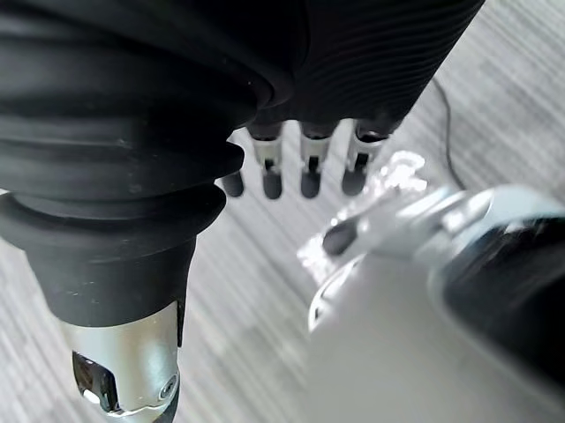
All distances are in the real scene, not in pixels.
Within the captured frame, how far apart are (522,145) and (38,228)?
2.390 ft

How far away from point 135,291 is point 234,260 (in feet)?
1.822

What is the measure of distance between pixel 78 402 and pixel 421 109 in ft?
3.678

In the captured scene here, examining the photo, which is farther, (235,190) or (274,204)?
(274,204)

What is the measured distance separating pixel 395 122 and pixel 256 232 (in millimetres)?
512

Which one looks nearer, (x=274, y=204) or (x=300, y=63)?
(x=300, y=63)

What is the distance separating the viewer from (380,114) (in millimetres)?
99

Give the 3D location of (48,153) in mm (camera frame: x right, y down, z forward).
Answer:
(-40, -12, 47)

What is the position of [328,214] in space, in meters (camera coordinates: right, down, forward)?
(0.116, -0.017, 0.580)

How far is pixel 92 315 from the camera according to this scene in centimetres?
6.6

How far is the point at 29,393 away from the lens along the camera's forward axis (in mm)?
756

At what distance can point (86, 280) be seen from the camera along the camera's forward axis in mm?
62

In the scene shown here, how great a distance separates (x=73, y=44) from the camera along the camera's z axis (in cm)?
3.8

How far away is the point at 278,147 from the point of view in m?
0.144

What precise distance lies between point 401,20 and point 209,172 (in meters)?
0.055

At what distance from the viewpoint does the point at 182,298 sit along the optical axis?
0.086 meters

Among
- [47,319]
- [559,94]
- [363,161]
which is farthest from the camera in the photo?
[47,319]

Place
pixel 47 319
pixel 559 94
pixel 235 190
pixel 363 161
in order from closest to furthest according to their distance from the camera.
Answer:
pixel 363 161
pixel 235 190
pixel 559 94
pixel 47 319

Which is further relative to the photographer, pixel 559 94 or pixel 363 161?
pixel 559 94

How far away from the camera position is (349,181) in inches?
6.70

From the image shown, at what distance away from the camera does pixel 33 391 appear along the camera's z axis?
75.1cm

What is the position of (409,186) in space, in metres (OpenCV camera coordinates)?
(0.277, -0.074, 0.554)

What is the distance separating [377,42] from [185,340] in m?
0.711
